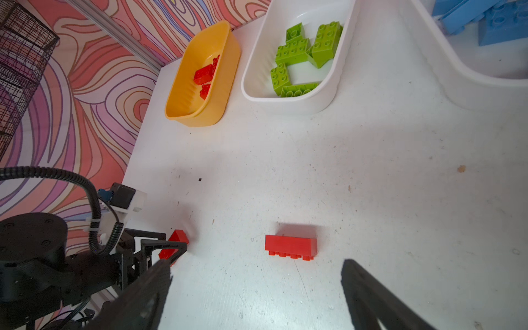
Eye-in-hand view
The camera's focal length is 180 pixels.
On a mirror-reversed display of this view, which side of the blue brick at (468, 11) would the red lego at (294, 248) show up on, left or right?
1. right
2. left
1. right

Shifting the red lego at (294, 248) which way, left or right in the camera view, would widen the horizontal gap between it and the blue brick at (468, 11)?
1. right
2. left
2. left

